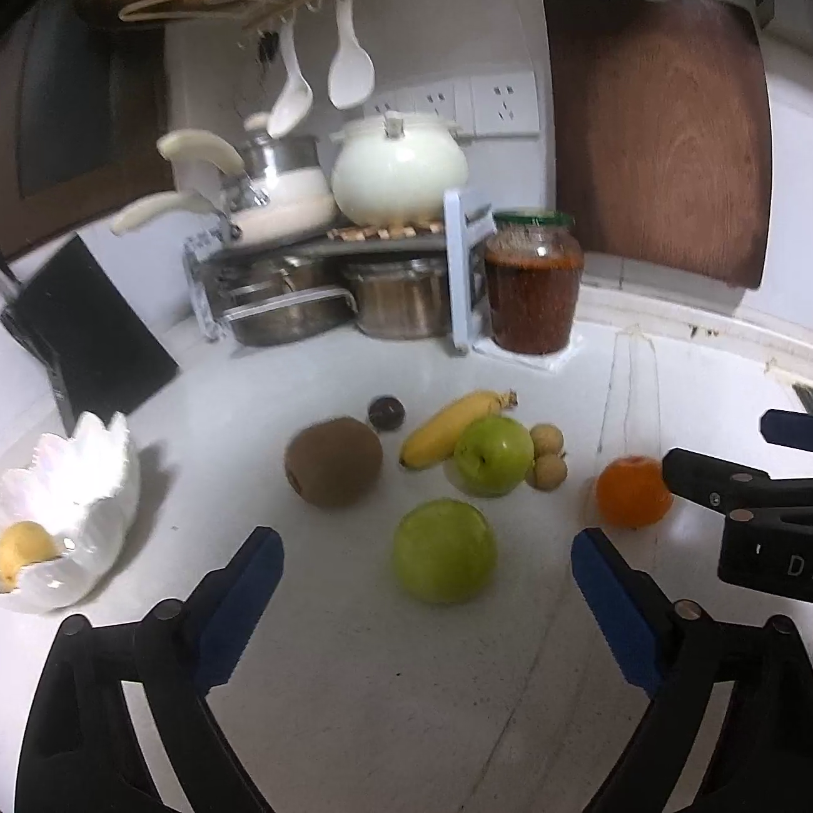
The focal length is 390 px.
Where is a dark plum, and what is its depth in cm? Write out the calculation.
Location: (386, 413)
Edges: (367, 413), (406, 413)
Apparent size = 406 - 367 = 39 px
Real size: about 3.0 cm
Distance from the camera = focal length * real size / apparent size = 390 * 3.0 / 39 = 30.0 cm
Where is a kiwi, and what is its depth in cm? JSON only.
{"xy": [333, 461], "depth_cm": 21.6}
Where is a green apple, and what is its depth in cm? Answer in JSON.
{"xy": [444, 551], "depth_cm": 16.4}
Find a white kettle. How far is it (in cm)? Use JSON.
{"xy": [399, 169], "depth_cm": 32.7}
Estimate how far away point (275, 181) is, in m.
0.369
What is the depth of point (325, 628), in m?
0.171
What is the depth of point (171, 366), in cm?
41.6
